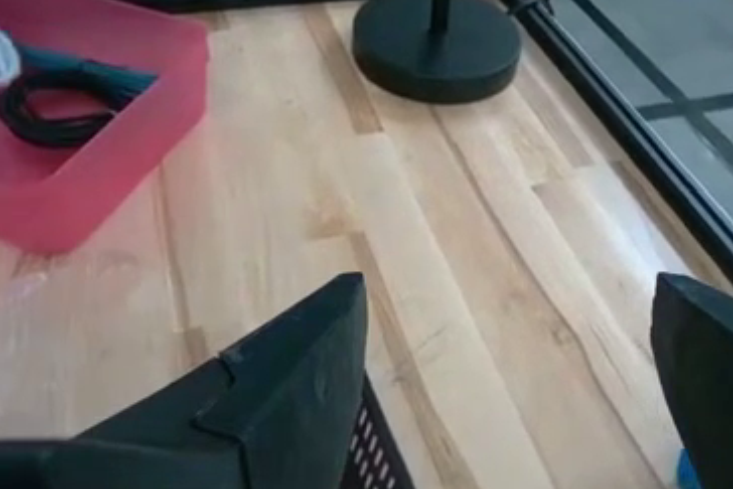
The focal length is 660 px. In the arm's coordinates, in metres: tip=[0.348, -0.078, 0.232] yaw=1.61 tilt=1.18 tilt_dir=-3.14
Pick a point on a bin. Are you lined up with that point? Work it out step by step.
Bin: pixel (93, 192)
Spot straight below the gripper: below the picture
Offset right in the picture ≈ -0.219 m
Offset up in the picture ≈ 0.228 m
Picture right, in the arm's axes = (cos(yaw), sin(yaw)) = (cos(1.61), sin(1.61)) = (-0.039, 0.999)
Picture up, in the arm's axes = (-sin(yaw), cos(yaw)) = (-0.999, -0.039)
Move = offset right · picture right + offset up · picture up = -0.219 · (-0.039, 0.999) + 0.228 · (-0.999, -0.039) = (-0.219, -0.228) m
Target = tip + move = (0.348, -0.078) + (-0.219, -0.228) = (0.129, -0.306) m
Distance to move = √((-0.219)² + (-0.228)²) = 0.316 m
Lined up (within 0.02 m)? 0.316 ≥ 0.02, so no
